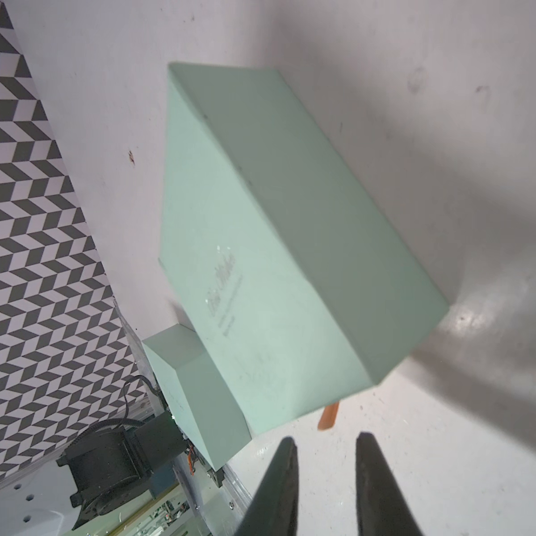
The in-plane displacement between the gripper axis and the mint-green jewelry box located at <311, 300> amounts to 1 mm to the left and 50 mm up.
